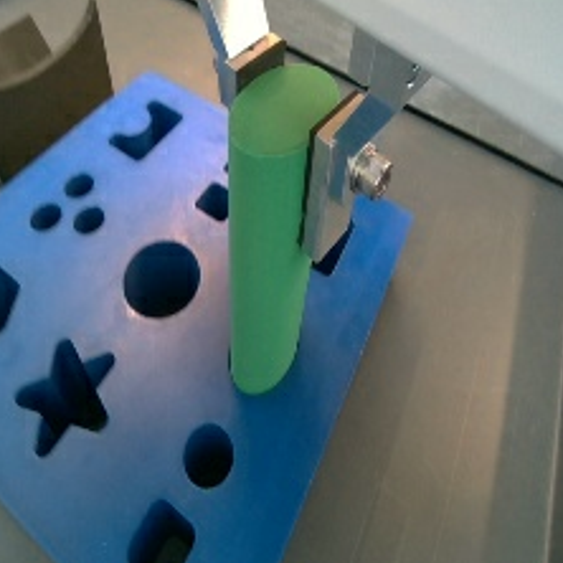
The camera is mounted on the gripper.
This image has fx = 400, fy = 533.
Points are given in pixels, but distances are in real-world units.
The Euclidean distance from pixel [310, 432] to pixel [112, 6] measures 46.4 centimeters.
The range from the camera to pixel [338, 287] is 23.5 centimeters.
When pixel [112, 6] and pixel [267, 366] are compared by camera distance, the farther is pixel [112, 6].
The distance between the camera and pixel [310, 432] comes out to 19.1 centimeters.
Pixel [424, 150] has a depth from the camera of 38.8 centimeters.
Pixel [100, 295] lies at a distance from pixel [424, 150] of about 31.1 centimeters.
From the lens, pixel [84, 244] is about 23.0 centimeters away.
